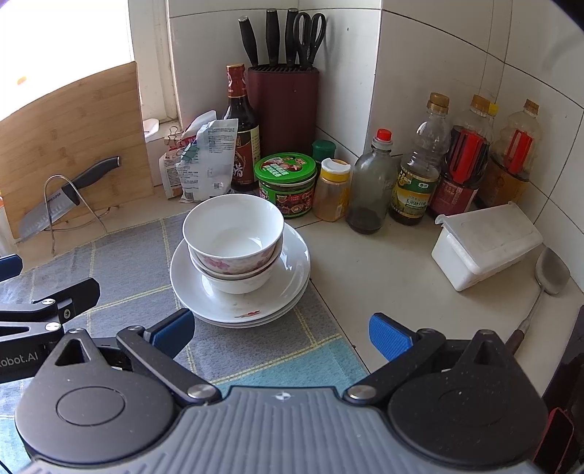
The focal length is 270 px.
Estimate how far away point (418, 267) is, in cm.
38.6
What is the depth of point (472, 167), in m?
0.363
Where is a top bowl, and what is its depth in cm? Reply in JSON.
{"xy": [234, 232], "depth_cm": 33.4}
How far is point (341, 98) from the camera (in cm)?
40.1
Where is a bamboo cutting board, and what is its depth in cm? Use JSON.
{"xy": [90, 120], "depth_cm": 35.0}
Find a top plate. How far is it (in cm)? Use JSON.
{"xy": [219, 306], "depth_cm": 32.7}
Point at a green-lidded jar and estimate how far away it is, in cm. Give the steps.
Pixel: (287, 177)
Edges: (259, 186), (314, 184)
Span in pixels = sqrt((314 - 259)^2 + (186 - 184)^2) = 55 px
True span ≈ 8.9 cm
Distance = focal length * true span / span in pixels = 270 * 8.9 / 55 = 43.7 cm
